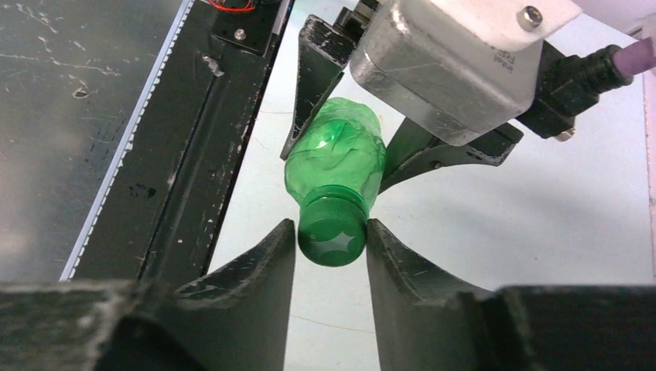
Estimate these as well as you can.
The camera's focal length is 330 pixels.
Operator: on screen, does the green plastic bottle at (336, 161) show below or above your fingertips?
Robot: In the picture, the green plastic bottle at (336, 161) is above the fingertips.
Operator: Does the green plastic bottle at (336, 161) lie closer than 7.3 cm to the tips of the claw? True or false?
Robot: true
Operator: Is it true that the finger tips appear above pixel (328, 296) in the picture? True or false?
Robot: True.
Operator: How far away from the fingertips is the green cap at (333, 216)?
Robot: It measures 15 mm.
